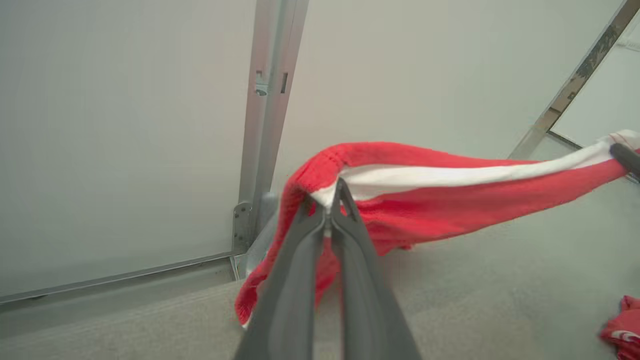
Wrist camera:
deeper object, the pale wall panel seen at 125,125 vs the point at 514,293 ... point at 514,293
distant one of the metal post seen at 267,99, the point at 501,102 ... point at 501,102
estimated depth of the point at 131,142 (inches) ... 12.9
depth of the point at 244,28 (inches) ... 12.1
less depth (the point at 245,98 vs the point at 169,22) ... point at 169,22
